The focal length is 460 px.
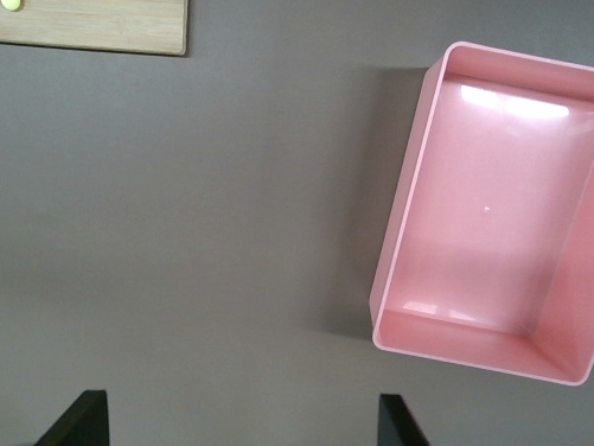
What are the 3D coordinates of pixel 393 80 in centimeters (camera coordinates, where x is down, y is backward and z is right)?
(-16.6, -54.1, 11.1)

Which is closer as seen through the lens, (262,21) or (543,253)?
(262,21)

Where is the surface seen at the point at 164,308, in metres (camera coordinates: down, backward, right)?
(0.114, -0.599, -0.176)

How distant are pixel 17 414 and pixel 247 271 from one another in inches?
15.91

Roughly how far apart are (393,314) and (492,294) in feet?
0.426

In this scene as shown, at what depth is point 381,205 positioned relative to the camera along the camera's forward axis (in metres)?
0.570

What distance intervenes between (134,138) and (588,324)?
56.4cm

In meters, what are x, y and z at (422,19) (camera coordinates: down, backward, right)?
(-0.230, -0.528, 0.142)

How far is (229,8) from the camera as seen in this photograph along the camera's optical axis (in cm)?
52.6

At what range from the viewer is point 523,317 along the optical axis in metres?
0.596

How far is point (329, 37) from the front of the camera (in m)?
0.532

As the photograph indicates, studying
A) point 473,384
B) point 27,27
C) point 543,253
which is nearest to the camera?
point 27,27

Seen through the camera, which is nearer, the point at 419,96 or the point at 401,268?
the point at 419,96

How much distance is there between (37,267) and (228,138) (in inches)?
12.14

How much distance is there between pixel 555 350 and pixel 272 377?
0.354 metres

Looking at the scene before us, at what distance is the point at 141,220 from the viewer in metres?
0.576

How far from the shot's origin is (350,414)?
2.057ft

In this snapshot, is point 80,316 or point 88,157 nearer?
point 88,157

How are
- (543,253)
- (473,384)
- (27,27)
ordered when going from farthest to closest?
(473,384) > (543,253) > (27,27)

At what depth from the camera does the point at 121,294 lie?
59.6 centimetres

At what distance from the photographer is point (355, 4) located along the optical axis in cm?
52.5

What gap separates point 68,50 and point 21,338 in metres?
0.387

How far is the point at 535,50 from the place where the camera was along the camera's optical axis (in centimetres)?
53.4
